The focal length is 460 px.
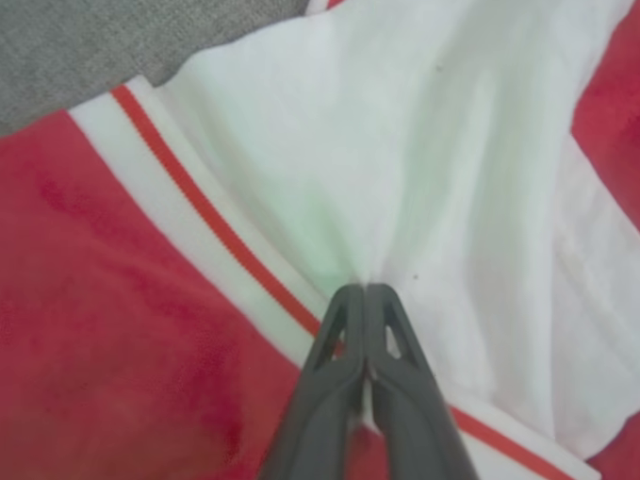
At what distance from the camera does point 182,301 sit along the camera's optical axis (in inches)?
4.38

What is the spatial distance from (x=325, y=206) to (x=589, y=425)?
84 mm

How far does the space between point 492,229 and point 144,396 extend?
0.289 feet

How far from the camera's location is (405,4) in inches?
4.26

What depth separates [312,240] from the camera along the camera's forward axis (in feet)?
0.361

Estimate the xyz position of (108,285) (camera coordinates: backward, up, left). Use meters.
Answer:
(-0.110, -0.010, 0.048)

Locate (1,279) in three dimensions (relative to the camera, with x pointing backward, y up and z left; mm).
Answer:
(-107, -9, 69)

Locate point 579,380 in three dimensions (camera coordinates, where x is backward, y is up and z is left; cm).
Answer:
(-10.4, -3.4, -6.3)

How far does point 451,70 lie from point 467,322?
5.9 cm

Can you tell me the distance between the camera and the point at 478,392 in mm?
103

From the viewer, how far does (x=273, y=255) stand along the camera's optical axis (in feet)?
0.369

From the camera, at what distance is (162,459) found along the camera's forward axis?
0.109m

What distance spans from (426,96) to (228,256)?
0.197 feet

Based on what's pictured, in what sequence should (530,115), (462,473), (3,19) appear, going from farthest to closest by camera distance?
1. (3,19)
2. (530,115)
3. (462,473)

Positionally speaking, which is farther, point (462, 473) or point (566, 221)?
point (566, 221)

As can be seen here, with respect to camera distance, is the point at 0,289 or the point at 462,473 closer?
the point at 462,473

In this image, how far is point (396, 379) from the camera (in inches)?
2.98

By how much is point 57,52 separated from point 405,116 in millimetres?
85

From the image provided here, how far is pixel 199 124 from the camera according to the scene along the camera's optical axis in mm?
113

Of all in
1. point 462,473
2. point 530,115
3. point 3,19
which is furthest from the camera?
point 3,19

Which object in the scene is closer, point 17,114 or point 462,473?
point 462,473

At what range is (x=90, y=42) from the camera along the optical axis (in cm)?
11.8

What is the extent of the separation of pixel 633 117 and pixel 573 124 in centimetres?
1.8
